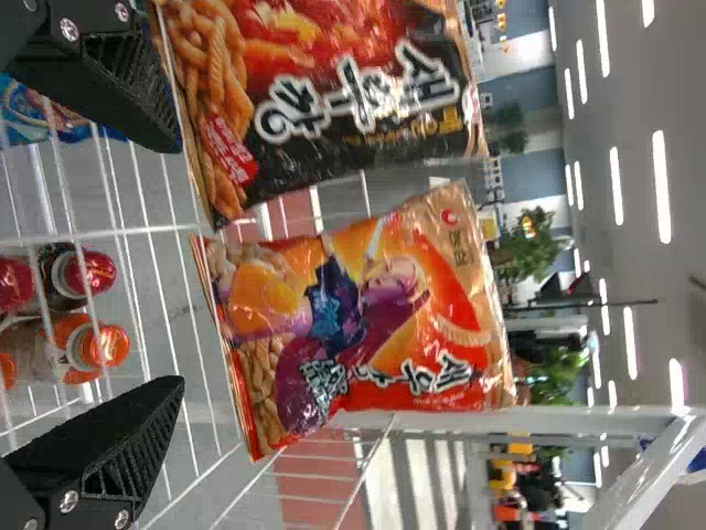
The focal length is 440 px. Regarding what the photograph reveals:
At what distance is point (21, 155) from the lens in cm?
40.7

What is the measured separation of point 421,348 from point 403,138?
0.144 meters

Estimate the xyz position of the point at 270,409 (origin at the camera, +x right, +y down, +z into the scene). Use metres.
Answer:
(-0.064, 0.108, 0.318)

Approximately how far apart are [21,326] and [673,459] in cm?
45.9

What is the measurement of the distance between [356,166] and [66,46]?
0.704 feet

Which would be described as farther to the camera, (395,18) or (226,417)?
(226,417)

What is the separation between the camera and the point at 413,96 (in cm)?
28.4

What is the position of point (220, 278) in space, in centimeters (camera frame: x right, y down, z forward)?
(-9.8, 1.2, 31.0)

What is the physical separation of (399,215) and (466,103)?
0.088 meters

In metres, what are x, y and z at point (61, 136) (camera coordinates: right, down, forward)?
(-0.238, -0.102, 0.346)

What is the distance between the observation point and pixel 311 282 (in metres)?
0.314

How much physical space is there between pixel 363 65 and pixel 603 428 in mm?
306

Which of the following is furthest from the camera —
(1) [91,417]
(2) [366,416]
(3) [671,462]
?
(2) [366,416]

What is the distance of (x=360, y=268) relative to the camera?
1.008 feet

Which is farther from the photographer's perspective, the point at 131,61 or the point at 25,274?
the point at 25,274

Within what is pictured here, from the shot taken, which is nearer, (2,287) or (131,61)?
(131,61)

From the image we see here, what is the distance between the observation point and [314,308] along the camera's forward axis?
317 millimetres

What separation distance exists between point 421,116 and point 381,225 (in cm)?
7.8

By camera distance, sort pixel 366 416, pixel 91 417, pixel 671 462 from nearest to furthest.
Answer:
pixel 91 417
pixel 671 462
pixel 366 416

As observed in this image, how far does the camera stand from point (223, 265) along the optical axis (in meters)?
0.310

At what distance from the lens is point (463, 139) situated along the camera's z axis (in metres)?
0.302

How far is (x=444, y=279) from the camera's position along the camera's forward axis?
30.5 centimetres

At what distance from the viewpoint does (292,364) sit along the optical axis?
0.315m
